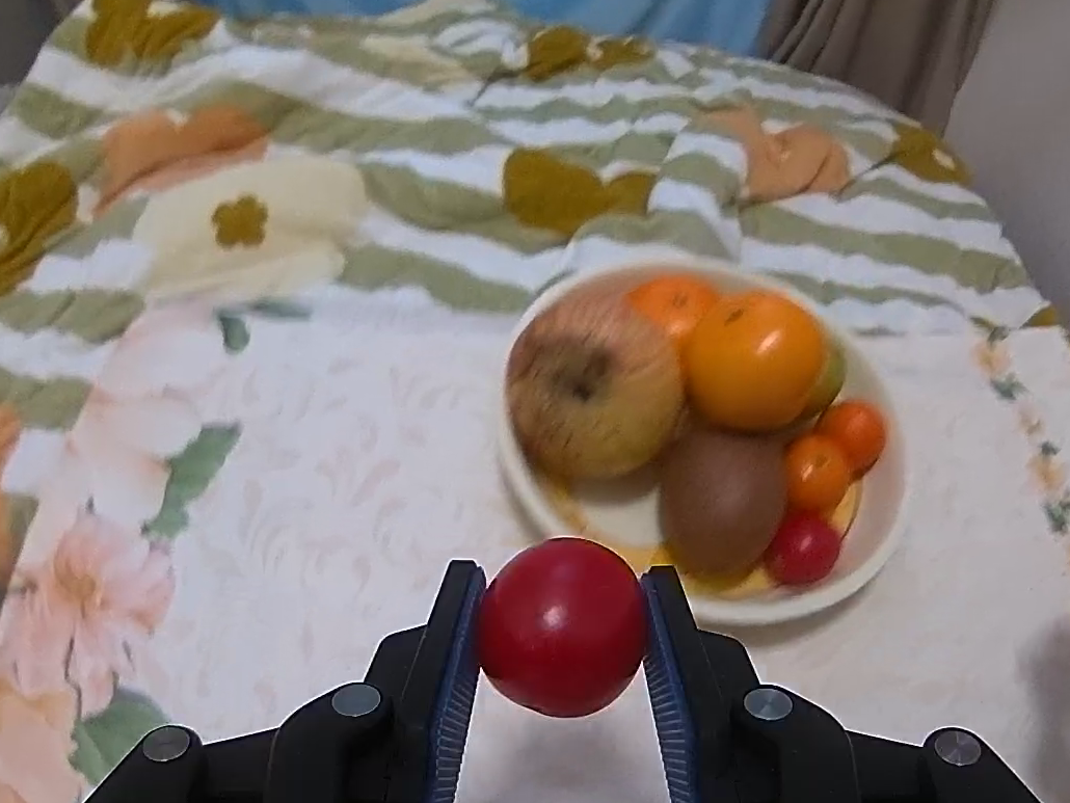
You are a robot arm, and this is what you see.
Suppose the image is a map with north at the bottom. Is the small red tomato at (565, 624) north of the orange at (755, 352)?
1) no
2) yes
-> 2
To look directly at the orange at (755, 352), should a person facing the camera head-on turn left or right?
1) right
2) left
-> 2
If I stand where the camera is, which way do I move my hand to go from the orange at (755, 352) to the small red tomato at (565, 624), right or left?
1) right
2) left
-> 2
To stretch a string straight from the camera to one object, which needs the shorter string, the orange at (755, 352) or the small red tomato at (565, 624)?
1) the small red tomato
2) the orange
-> 1
